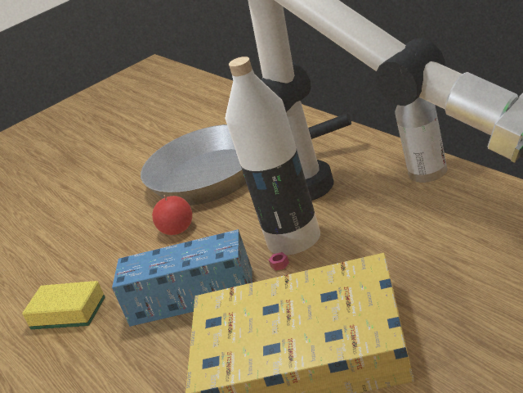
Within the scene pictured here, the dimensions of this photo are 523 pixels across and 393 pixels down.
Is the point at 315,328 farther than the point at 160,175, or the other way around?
the point at 160,175

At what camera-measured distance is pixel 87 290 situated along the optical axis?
1355mm

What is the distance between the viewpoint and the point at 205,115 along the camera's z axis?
6.175 ft

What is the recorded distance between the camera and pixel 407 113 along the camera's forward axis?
136.0cm

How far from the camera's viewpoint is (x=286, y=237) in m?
1.330

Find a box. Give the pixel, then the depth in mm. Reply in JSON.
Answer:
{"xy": [301, 333], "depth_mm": 1092}

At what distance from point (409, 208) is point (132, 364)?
490mm

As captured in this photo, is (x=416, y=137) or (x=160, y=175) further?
(x=160, y=175)

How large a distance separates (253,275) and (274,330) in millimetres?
222

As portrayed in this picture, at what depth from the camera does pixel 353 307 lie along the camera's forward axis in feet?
3.635

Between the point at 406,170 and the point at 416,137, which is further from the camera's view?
the point at 406,170

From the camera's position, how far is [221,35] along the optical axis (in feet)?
14.227

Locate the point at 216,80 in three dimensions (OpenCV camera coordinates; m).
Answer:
(-0.106, -0.271, 2.036)

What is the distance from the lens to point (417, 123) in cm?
136.0

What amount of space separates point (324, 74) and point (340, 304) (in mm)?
2546

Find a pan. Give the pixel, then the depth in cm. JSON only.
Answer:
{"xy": [207, 164], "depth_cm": 167.6}

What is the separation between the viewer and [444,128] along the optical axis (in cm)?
293.4

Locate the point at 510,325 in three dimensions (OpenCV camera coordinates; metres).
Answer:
(0.311, 0.161, 1.084)

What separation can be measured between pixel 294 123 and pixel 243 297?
0.347 m
